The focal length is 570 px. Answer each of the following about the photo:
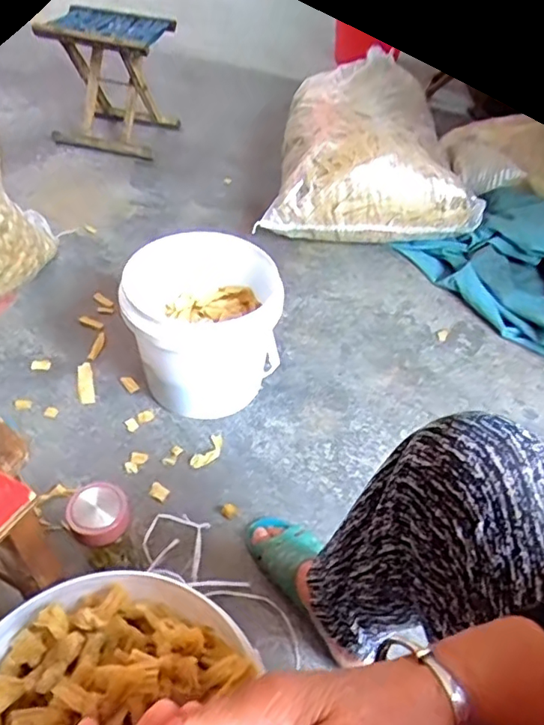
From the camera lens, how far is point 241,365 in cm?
97.7

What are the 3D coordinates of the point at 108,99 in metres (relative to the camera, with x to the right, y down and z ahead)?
(-0.448, -0.720, 1.567)

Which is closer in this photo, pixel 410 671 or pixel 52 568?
pixel 410 671

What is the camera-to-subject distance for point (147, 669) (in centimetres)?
46.2

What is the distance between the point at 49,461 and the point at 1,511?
0.574 metres

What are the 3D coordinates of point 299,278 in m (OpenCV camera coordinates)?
(0.059, -0.181, 1.243)

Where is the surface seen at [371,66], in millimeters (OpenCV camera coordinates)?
(240, -718, 1388)

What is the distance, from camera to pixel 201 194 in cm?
142.2

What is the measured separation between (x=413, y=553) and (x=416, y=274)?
3.041ft

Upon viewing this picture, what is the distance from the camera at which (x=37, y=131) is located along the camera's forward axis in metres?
1.580

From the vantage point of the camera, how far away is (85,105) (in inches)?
59.67

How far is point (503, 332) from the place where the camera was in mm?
1188

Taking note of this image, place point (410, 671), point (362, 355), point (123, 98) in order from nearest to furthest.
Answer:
point (410, 671) → point (362, 355) → point (123, 98)

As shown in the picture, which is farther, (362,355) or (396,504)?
(362,355)

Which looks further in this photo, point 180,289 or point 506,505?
point 180,289

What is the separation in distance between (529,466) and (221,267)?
67.6cm

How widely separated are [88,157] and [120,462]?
956 millimetres

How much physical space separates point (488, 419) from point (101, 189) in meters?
1.272

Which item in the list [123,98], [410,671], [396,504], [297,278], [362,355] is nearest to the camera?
[410,671]

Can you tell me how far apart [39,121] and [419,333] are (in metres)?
1.213

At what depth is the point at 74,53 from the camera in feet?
4.815

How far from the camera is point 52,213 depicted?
4.577ft

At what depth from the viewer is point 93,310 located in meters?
1.142
